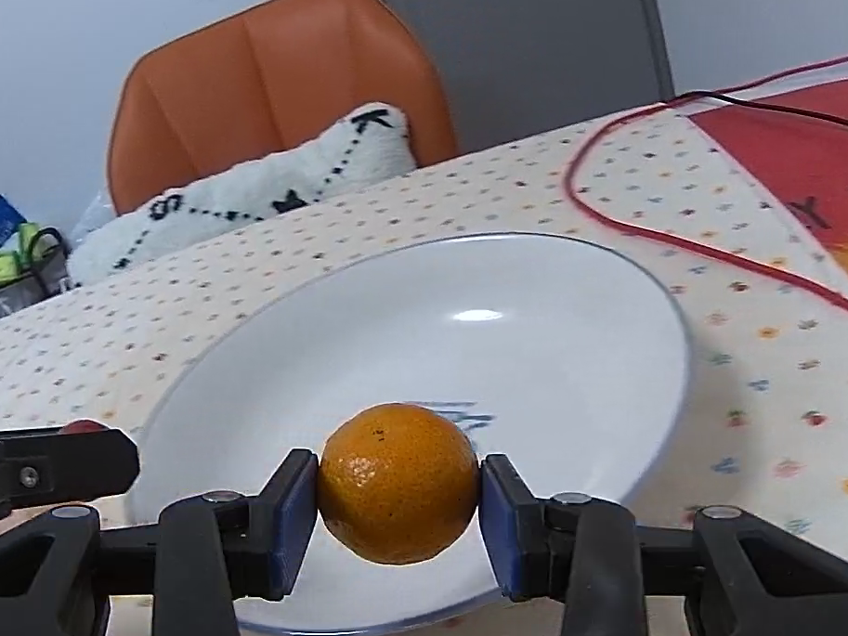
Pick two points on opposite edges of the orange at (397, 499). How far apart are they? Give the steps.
Real size ≈ 3.1 cm
Edge pixels: (397, 404), (397, 564)
Apparent size = 564 - 404 = 160 px
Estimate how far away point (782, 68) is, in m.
1.141
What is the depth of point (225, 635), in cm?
6.2
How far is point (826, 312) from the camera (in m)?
0.244
